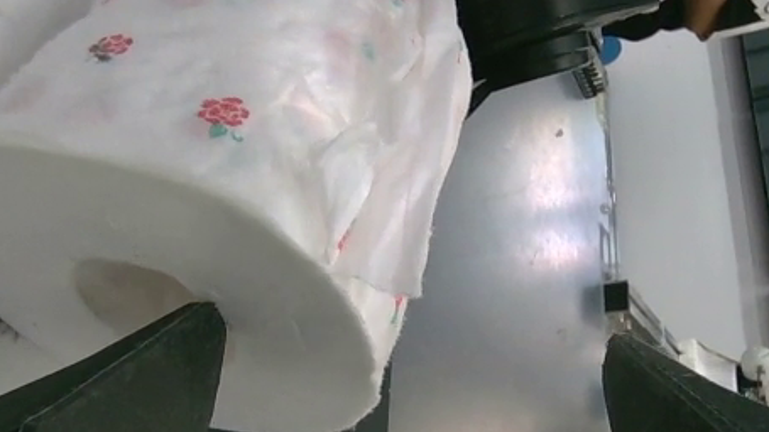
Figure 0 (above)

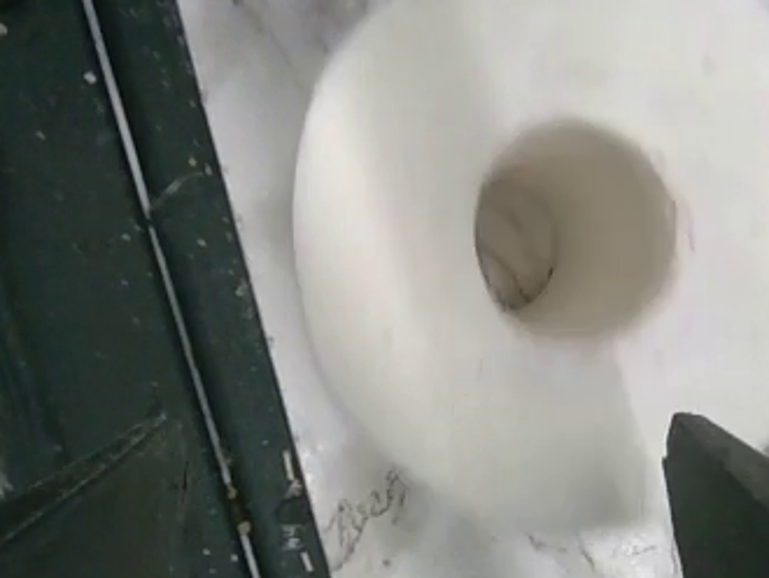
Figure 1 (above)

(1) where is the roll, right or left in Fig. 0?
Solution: left
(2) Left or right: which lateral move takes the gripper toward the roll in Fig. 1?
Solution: right
